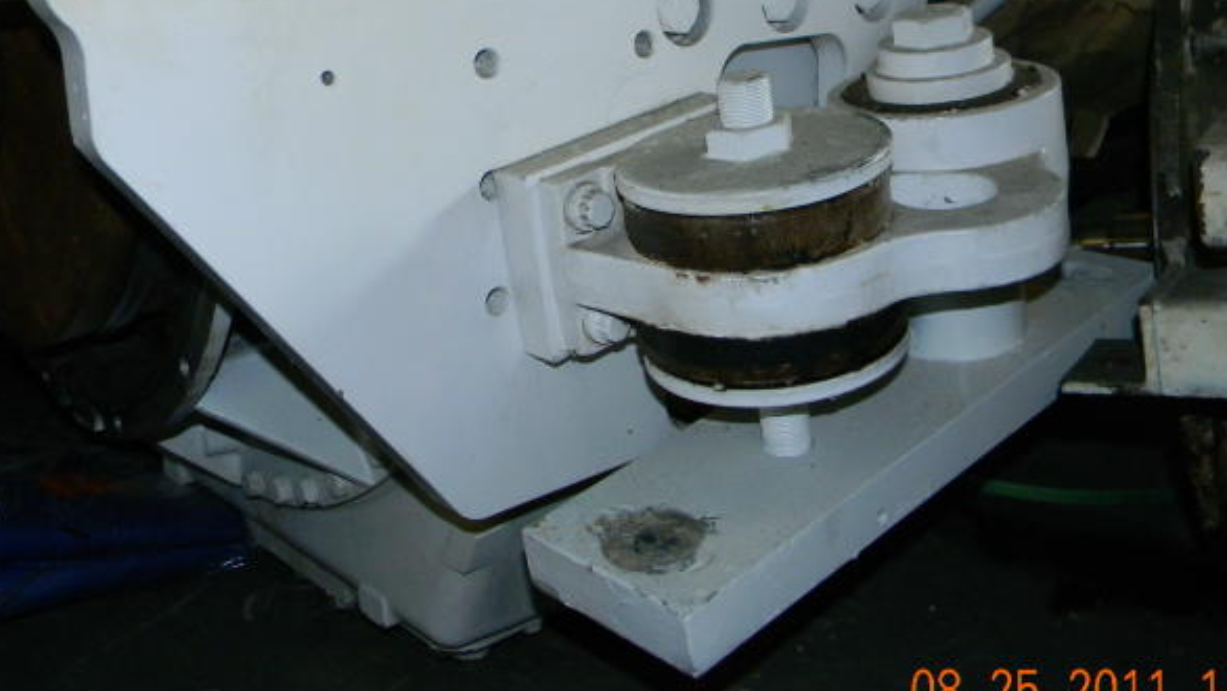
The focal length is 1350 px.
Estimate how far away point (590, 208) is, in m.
0.884
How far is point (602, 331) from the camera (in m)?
0.910
